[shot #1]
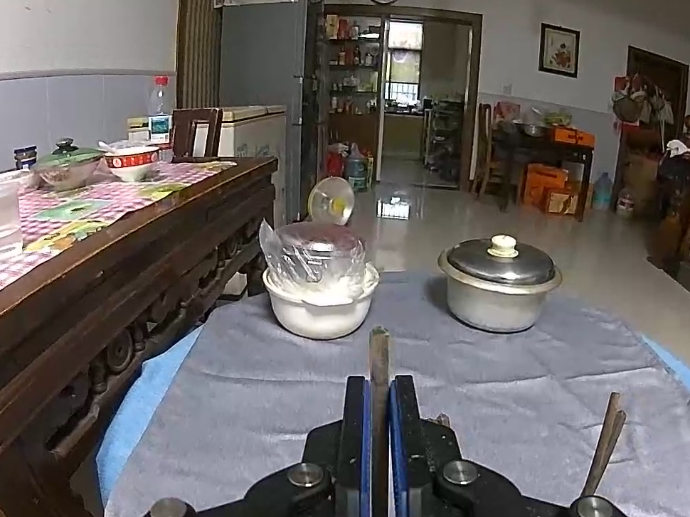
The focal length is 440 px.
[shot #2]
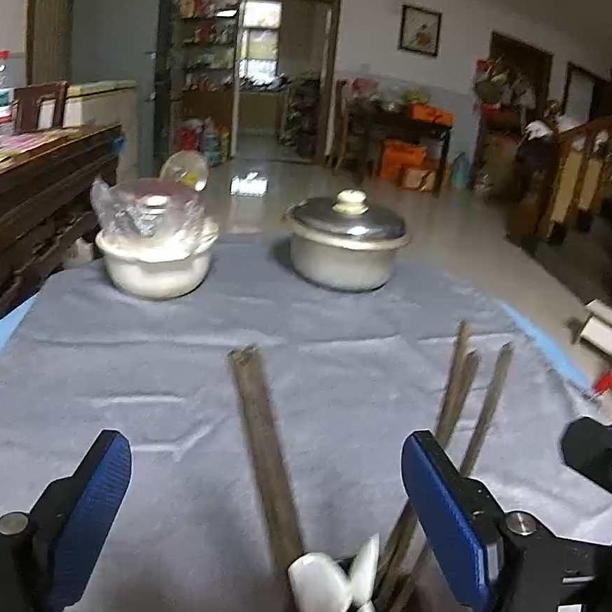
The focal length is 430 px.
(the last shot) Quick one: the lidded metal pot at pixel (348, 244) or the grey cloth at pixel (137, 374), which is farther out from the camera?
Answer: The lidded metal pot
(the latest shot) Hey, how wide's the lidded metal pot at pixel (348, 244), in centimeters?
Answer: 19.4 cm
